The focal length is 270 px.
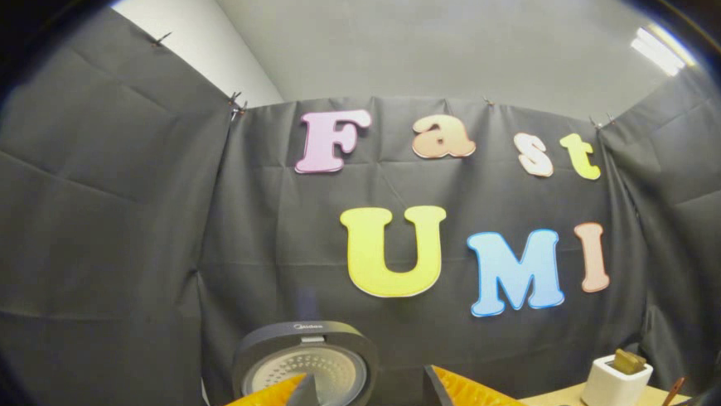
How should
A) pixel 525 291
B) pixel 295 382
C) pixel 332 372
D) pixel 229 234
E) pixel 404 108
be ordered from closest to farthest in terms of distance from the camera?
pixel 295 382 → pixel 332 372 → pixel 525 291 → pixel 229 234 → pixel 404 108

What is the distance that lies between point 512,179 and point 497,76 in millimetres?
1886

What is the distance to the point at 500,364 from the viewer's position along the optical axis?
0.61 metres

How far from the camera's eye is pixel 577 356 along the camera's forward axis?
552 millimetres

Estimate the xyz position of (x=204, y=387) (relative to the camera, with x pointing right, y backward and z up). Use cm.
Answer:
(-62.2, -64.4, -76.7)

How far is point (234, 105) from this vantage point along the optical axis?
1208 millimetres

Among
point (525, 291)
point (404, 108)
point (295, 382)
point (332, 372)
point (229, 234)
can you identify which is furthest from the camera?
point (404, 108)

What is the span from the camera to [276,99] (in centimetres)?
271.0

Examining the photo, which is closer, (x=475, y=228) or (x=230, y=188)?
(x=475, y=228)

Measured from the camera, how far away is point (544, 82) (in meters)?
1.88

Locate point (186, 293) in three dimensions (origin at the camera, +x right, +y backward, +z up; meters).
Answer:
(-0.618, -0.731, -0.333)

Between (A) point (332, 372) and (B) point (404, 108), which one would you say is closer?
(A) point (332, 372)

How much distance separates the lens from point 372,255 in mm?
821

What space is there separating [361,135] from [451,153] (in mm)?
369

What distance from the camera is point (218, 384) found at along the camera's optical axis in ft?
2.15

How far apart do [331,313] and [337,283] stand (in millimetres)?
111

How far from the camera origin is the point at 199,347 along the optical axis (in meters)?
0.68

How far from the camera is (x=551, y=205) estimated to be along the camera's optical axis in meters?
0.83

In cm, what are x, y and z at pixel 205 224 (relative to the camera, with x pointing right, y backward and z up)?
(-61.1, -91.4, -7.4)

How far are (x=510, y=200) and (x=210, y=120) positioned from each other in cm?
130.2

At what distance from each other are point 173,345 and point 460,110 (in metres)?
1.54

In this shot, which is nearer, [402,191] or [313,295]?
[313,295]

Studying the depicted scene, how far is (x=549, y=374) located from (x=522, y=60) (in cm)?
264.8
